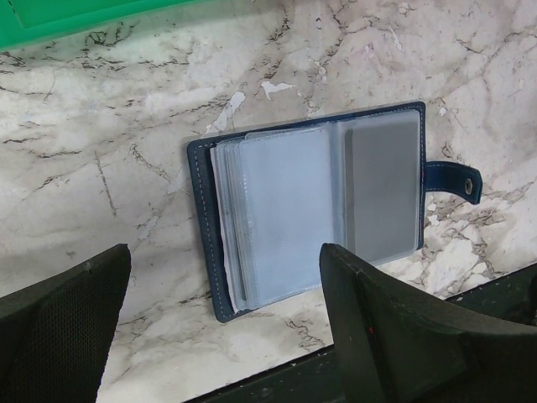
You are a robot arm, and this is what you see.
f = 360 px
Out of the card holder at pixel x=294, y=192 and the short blue strap, the TCP is closer to the card holder.
